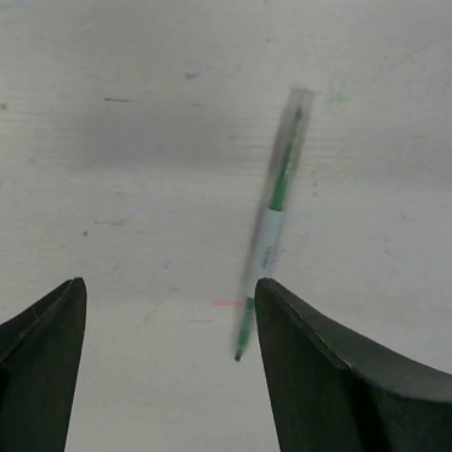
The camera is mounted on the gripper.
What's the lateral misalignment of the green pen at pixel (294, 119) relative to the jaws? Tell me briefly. For the green pen: 53mm to the right.
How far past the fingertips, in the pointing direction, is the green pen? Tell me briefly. 77mm ahead.
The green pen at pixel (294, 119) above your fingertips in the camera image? Yes.
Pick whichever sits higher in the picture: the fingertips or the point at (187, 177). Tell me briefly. In the picture, the point at (187, 177) appears higher than the fingertips.
